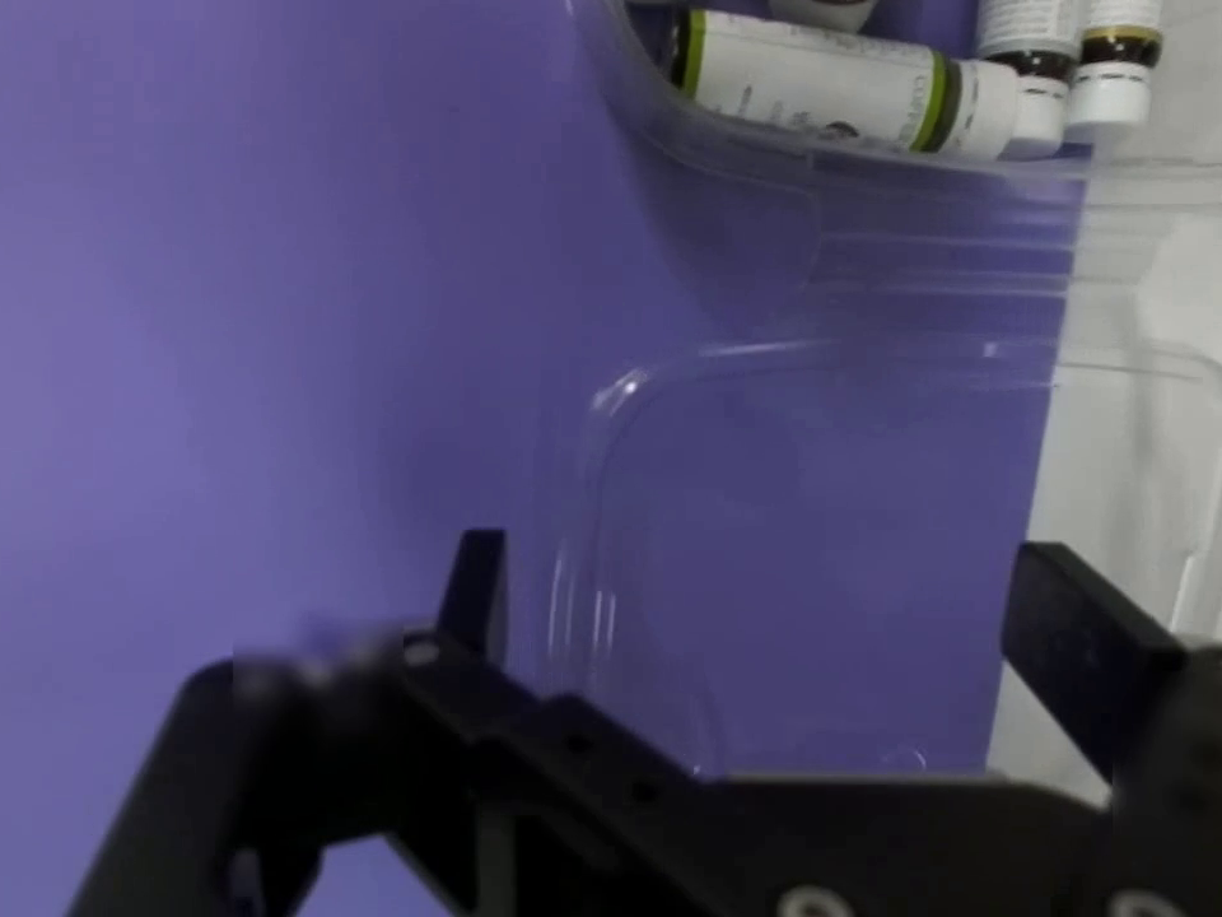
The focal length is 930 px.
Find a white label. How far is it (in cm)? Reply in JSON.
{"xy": [811, 80], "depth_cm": 19.5}
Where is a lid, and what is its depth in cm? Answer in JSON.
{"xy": [782, 581], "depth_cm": 24.0}
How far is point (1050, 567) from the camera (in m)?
0.15
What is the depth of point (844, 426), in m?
0.24
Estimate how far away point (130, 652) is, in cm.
20.0
